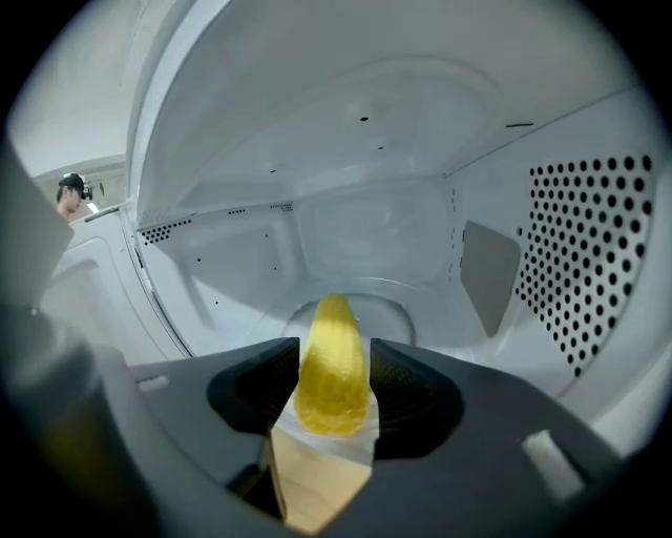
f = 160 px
(1) Locate the microwave with one point.
Solution: (421,226)
(2) Can you measure the spot at pixel (354,220) to the spot at pixel (352,222)? Measure in inches. Digits only.
Solution: 0.2
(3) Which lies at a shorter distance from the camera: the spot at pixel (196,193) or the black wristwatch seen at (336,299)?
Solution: Black wristwatch not visible.
